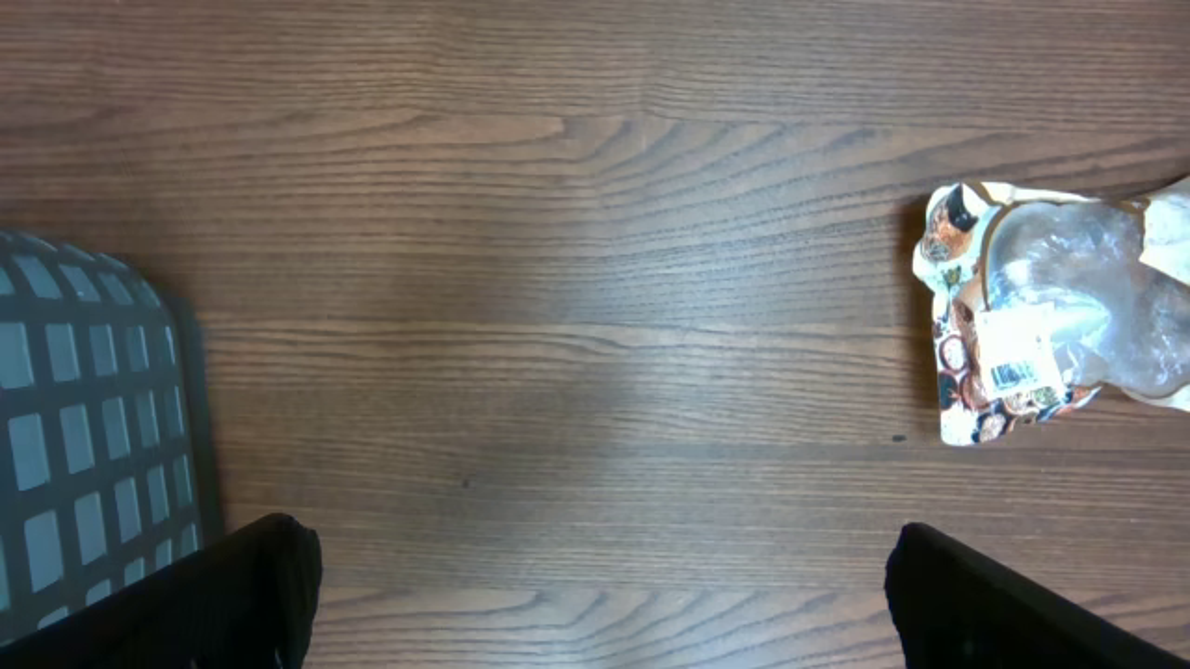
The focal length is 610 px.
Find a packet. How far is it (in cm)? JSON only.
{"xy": [1051, 268], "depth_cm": 31.2}
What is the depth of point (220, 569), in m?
0.07
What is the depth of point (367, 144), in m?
0.35
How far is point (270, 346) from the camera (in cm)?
35.7
